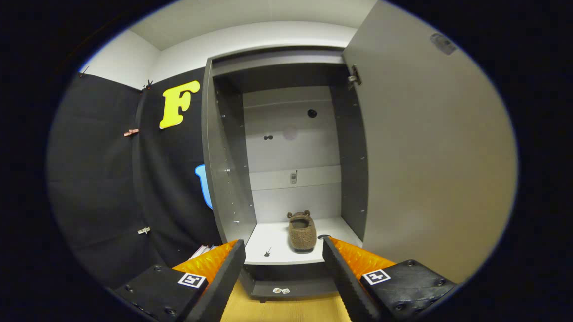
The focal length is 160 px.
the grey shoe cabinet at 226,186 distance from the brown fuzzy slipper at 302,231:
236 mm
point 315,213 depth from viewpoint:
615 mm
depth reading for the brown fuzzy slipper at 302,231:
385 mm
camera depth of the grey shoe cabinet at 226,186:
380 mm
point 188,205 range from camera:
708 mm
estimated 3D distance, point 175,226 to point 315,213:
774 mm
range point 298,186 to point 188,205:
582 mm
